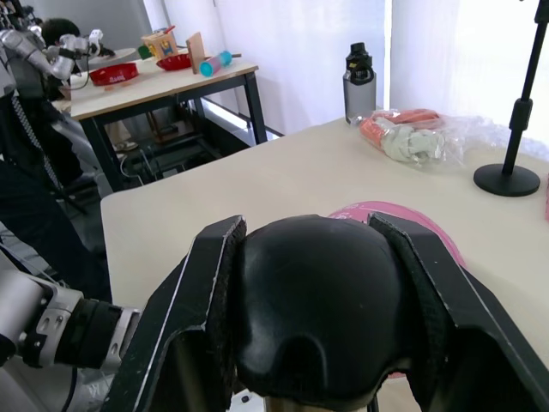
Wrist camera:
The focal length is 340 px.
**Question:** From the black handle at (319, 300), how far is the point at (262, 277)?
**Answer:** 1.3 cm.

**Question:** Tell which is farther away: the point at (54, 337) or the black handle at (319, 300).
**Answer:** The point at (54, 337).

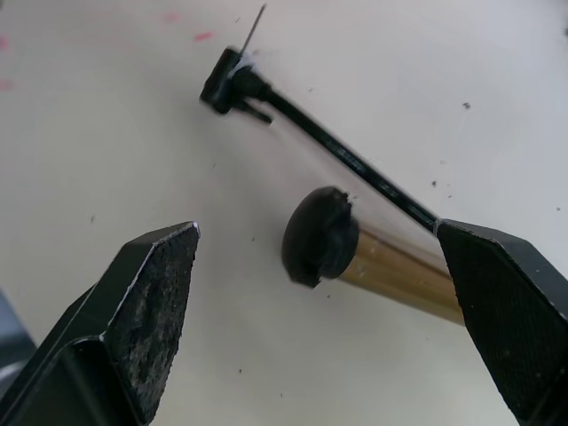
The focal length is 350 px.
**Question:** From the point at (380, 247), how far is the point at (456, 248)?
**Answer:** 7.0 cm.

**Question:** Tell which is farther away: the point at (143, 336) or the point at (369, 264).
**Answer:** The point at (369, 264).

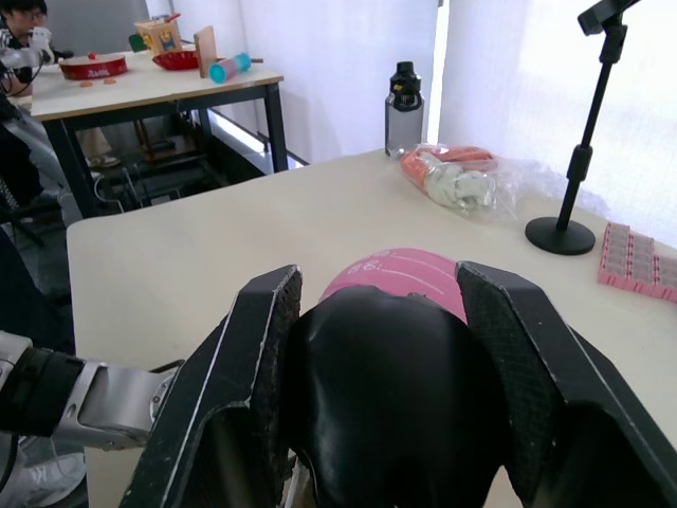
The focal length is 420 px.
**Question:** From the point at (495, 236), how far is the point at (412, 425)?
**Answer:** 65.4 cm.

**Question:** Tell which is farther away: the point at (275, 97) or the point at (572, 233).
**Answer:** The point at (275, 97).

